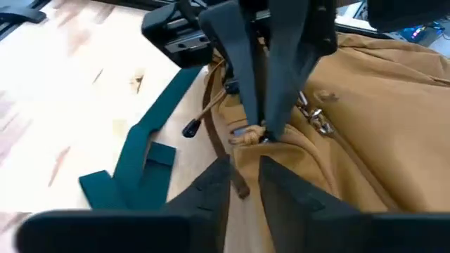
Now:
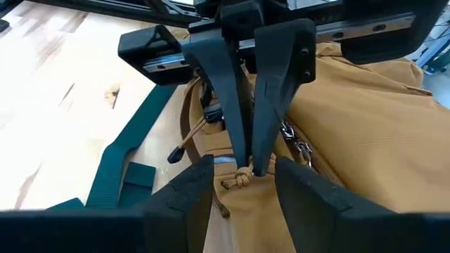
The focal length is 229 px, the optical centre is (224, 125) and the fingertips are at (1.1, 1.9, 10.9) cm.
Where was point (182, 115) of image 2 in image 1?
[204, 98]
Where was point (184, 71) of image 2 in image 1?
[205, 52]
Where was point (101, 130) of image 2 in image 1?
[126, 112]
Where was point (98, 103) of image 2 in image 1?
[123, 88]
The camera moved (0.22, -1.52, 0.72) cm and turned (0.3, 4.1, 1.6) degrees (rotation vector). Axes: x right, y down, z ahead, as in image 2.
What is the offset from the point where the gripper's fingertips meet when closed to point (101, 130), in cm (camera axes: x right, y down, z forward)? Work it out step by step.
Match in image 1: (126, 112)
Lens distortion: small
Corrected for the turn = (126, 112) rotated by (-0.3, -4.1, -1.6) degrees = (106, 116)
Parallax in y = 116 - 130 = -14 px
Pixels from centre = 116 - 125 = -9 px
Depth = (focal length · move down - pixels from centre · move ahead) / parallax = (229 · (-1.52) - (-9) · 0.72) / (-14) = (-348.08 - (-6.48)) / (-14) = -341.6 / (-14) = 24.4 cm
Right of the camera = (x - centre x) · depth / focal length = (101 - 224) · 24.4 / 229 = -13.1 cm
Down from the camera = (y - centre y) · depth / focal length = (130 - 125) · 24.4 / 229 = 0.5 cm
From the fingertips = (right, down, depth) - fingertips = (-13.1, 0.5, 24.4) - (1.1, 1.9, 10.9) = (-14.2, -1.4, 13.5) cm
Between the fingers? no
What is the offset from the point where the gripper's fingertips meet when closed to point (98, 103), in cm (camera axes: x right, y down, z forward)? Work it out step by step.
Match in image 1: (123, 88)
Lens distortion: small
Corrected for the turn = (123, 88) rotated by (-0.3, -4.1, -1.6) degrees = (102, 91)
Parallax in y = 91 - 103 = -12 px
Pixels from centre = 91 - 125 = -34 px
Depth = (focal length · move down - pixels from centre · move ahead) / parallax = (229 · (-1.52) - (-34) · 0.72) / (-12) = (-348.08 - (-24.48)) / (-12) = -323.6 / (-12) = 27.0 cm
Right of the camera = (x - centre x) · depth / focal length = (98 - 224) · 27.0 / 229 = -14.9 cm
Down from the camera = (y - centre y) · depth / focal length = (103 - 125) · 27.0 / 229 = -2.6 cm
From the fingertips = (right, down, depth) - fingertips = (-14.9, -2.6, 27.0) - (1.1, 1.9, 10.9) = (-16.0, -4.5, 16.1) cm
Between the fingers? no
